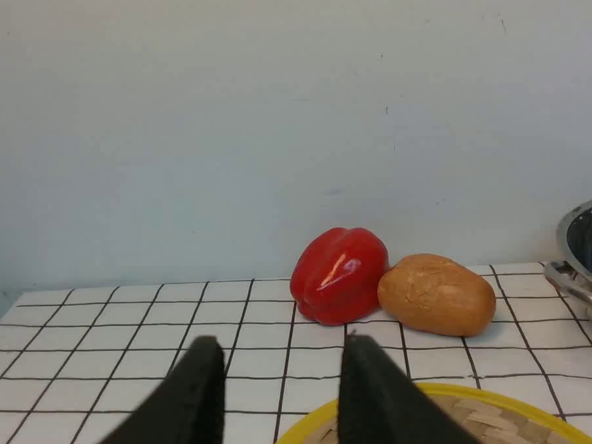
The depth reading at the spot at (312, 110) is 54cm.
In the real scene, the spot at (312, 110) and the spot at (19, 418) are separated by 35cm, point to point.
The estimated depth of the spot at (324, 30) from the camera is 51cm.
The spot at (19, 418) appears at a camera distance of 42cm.
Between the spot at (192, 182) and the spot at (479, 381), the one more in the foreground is the spot at (479, 381).
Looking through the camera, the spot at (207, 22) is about 51cm away.
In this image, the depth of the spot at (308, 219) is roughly 59cm.
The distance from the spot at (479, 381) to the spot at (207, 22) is 36cm.
